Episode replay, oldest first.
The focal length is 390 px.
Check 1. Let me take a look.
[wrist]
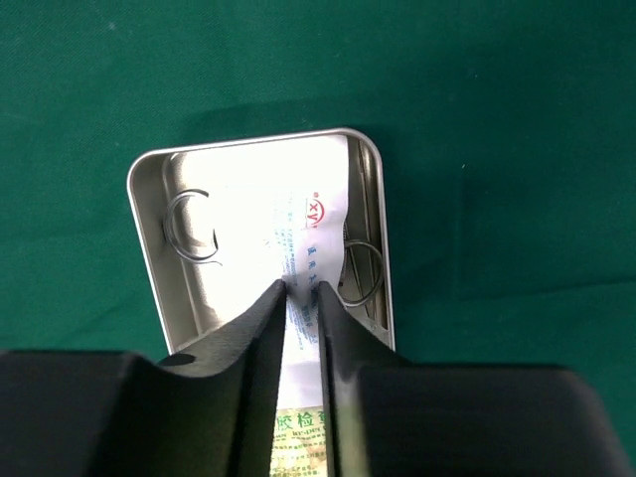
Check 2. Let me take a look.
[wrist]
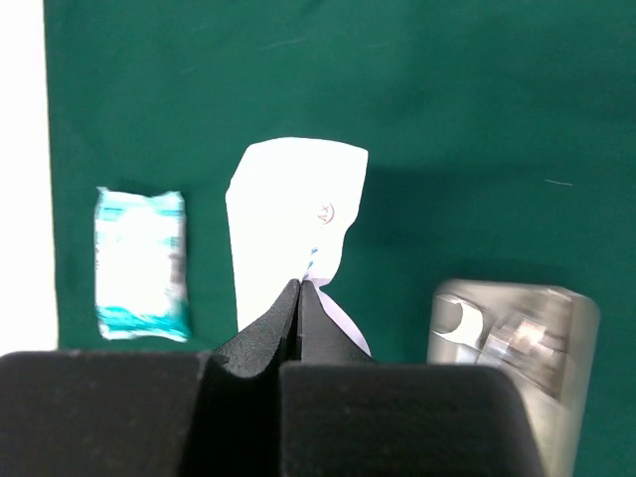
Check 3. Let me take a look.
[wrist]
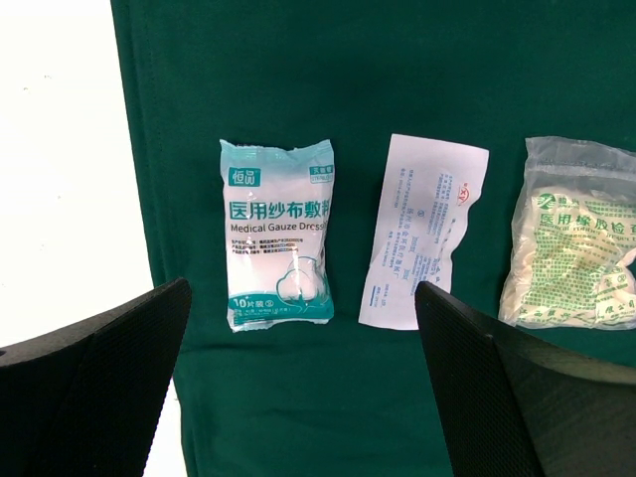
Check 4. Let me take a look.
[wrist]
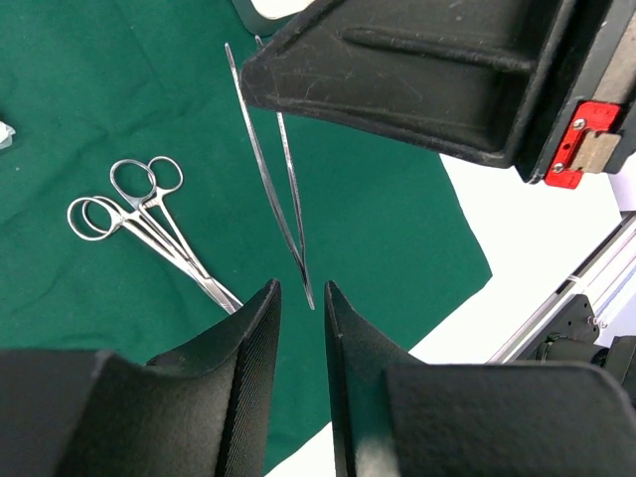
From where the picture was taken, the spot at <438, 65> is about 0.099 meters away.
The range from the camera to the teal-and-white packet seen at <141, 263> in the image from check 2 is 0.254 meters.
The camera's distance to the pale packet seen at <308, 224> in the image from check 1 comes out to 0.137 meters.
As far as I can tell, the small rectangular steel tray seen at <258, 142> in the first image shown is 0.140 meters from the camera.
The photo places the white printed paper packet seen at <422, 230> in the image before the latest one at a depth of 0.215 meters.
